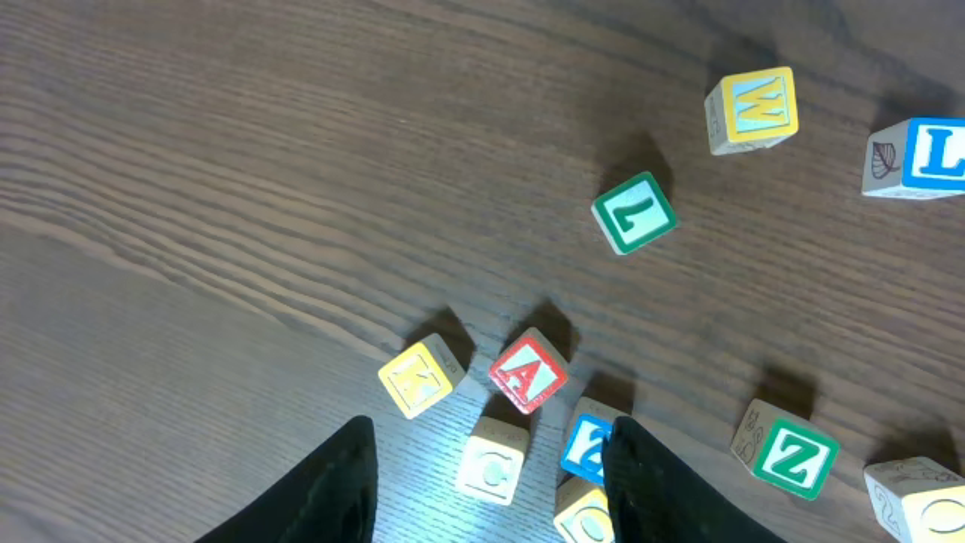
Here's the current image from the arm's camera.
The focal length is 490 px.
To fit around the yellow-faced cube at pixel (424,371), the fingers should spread 0.038 m.
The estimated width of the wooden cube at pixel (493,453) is 0.030 m.
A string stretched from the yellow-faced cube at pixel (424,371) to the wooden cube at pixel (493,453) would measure 0.053 m.
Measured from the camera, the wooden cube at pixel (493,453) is 0.244 m away.
